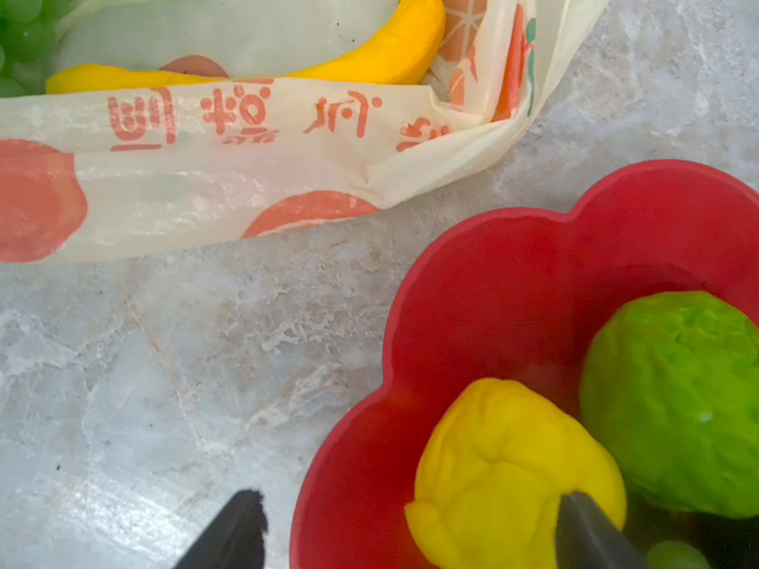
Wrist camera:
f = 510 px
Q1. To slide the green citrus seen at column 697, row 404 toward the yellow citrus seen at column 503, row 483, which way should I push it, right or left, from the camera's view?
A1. left

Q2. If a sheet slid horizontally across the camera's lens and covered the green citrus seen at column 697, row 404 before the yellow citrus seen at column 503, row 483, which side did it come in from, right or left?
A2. right

